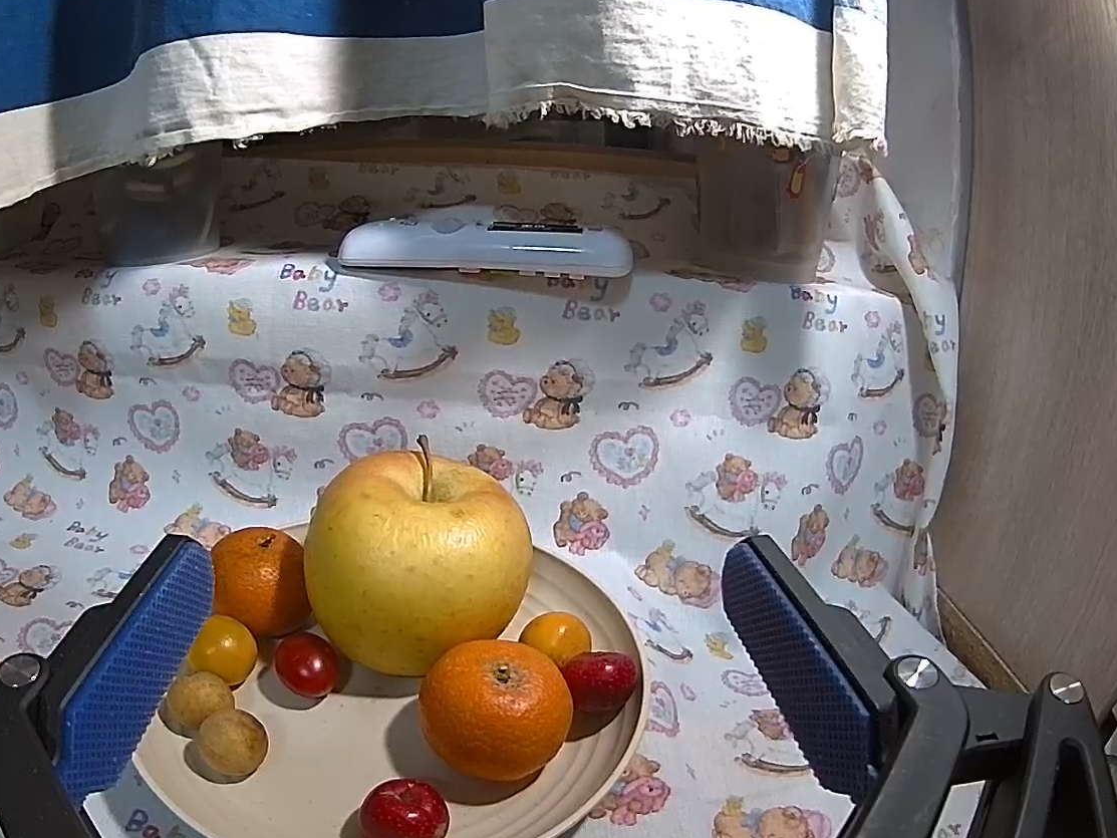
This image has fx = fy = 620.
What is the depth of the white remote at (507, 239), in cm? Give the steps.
True size ≈ 13.6 cm
Edges: (346, 233), (629, 244)
Size in the image = √((629 - 346)² + (244 - 233)²) = 283 px
Distance from the camera = focal length × true size / size in the image = 620 × 13.6 / 283 = 29.8 cm
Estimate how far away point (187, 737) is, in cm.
17.2
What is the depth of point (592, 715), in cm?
19.1
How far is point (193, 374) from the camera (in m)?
0.312
